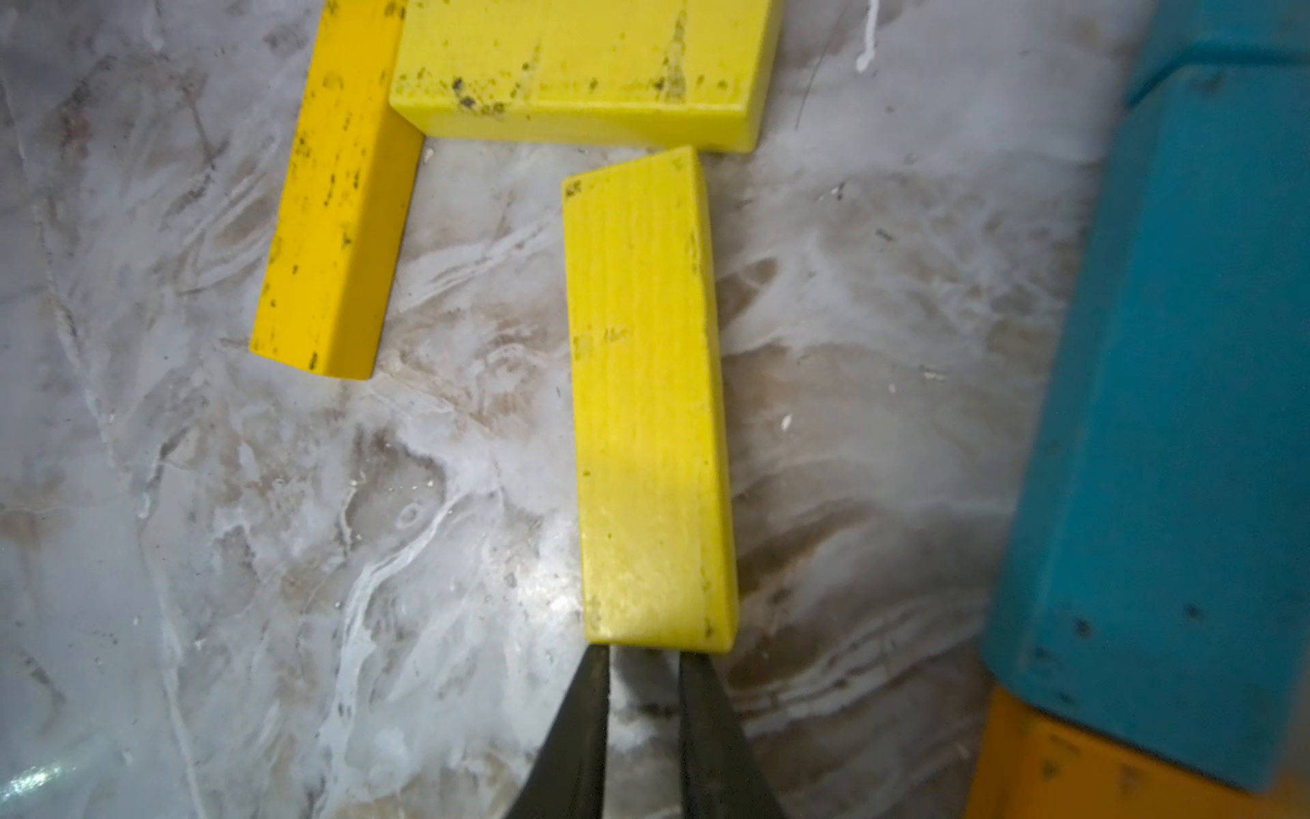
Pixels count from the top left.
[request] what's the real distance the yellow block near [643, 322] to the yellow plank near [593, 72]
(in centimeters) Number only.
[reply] 5.1
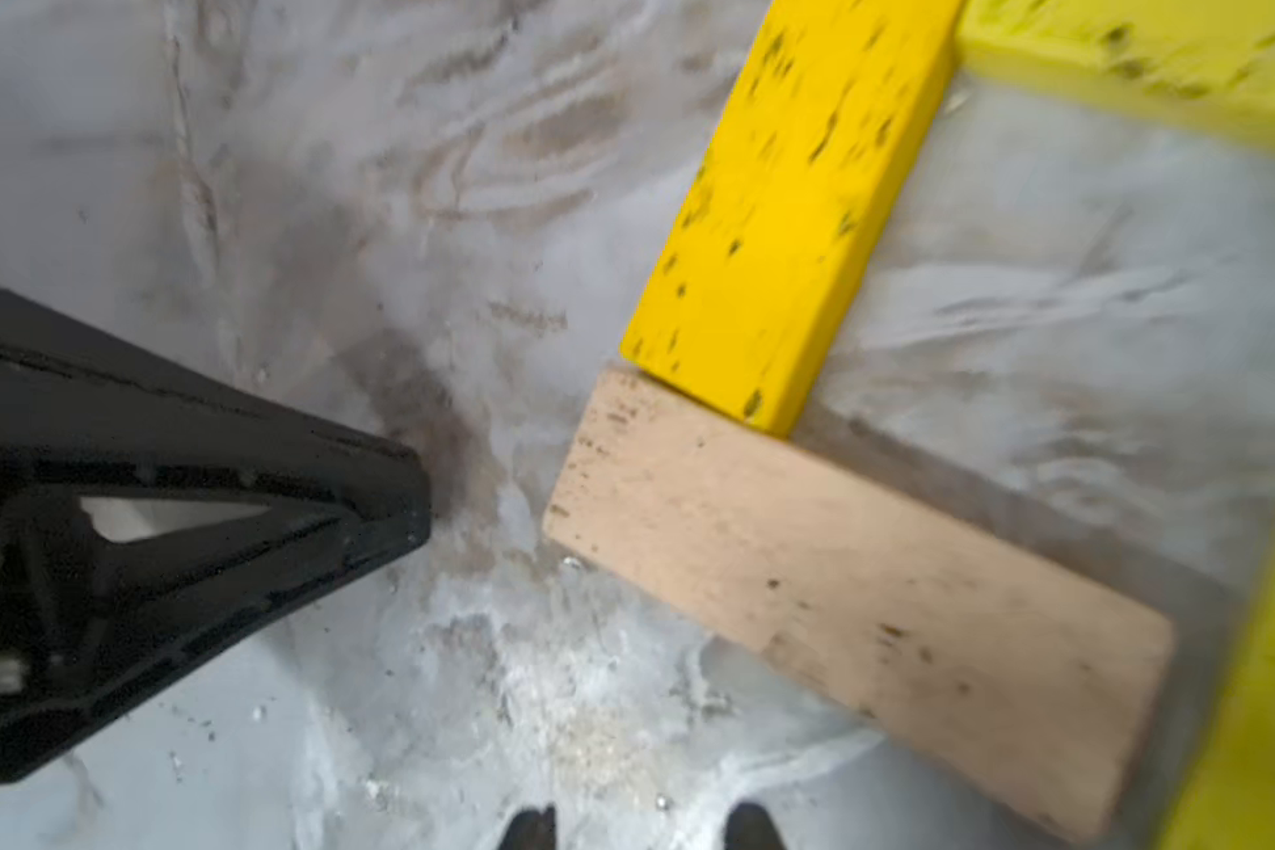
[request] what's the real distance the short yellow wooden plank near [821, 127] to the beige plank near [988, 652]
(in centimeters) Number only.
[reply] 7.6
